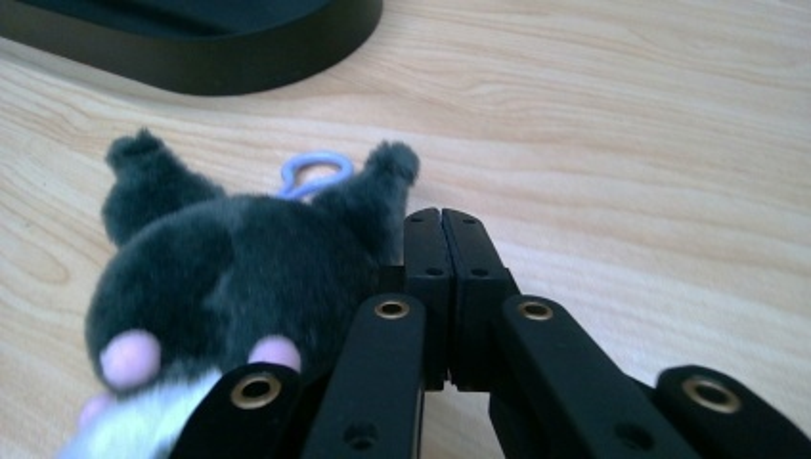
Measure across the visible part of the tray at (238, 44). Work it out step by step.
True size ≈ 17.7 cm
Edge pixels: (33, 47), (358, 47)
Size in pixels = 358 - 33 = 325 px
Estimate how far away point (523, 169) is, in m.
0.168
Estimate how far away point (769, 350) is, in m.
0.125
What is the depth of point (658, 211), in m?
0.154
